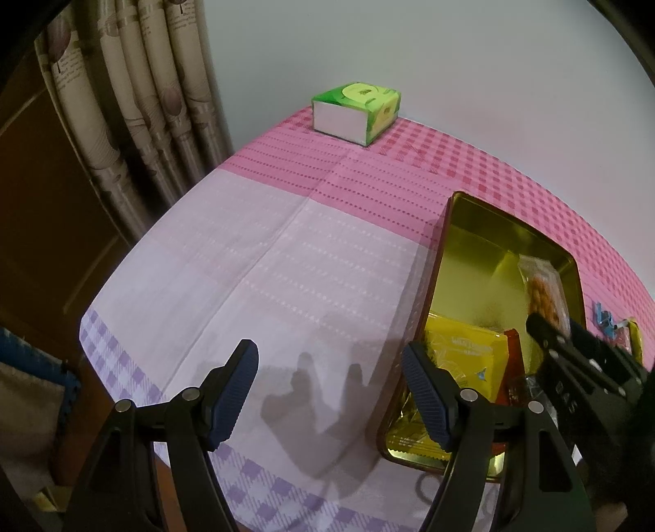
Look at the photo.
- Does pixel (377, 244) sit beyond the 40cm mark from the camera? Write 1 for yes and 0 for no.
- 0
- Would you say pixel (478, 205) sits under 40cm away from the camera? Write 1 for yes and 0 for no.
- 1
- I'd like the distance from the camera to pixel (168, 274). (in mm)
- about 215mm
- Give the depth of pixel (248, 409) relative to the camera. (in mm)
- about 160mm
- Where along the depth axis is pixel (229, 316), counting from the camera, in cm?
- about 19.6cm
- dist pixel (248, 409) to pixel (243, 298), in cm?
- about 9.3cm
